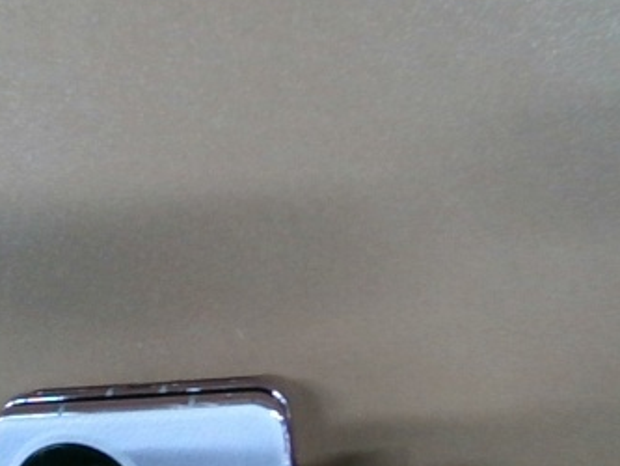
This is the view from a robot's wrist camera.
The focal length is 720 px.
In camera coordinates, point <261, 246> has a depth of 17cm.
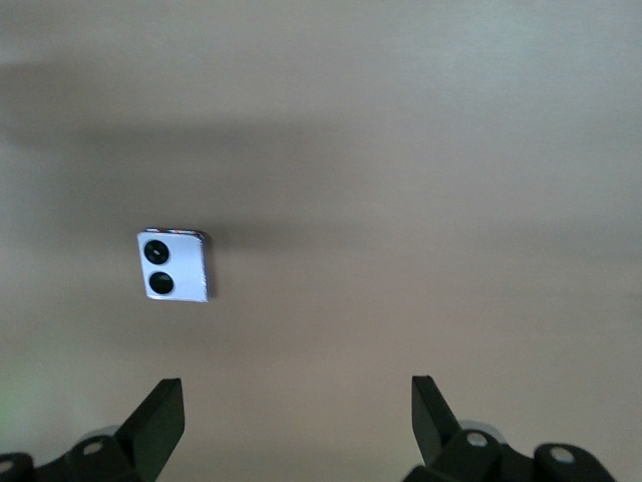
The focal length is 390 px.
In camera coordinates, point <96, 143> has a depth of 41cm.
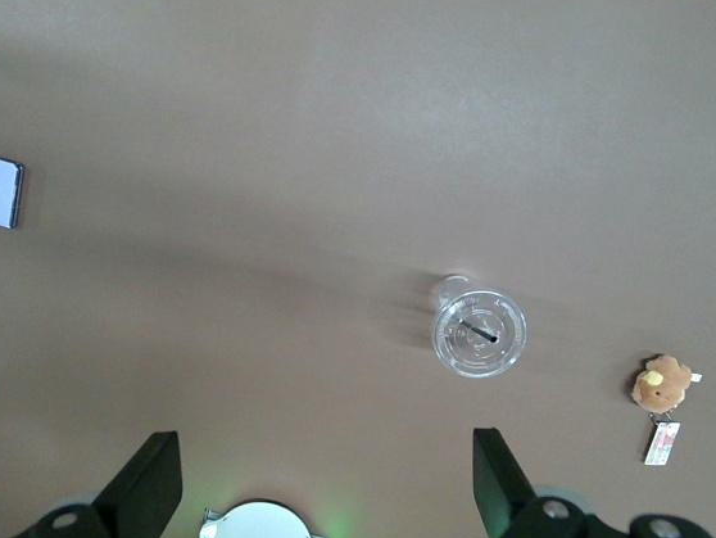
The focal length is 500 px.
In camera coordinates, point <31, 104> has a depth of 61cm.
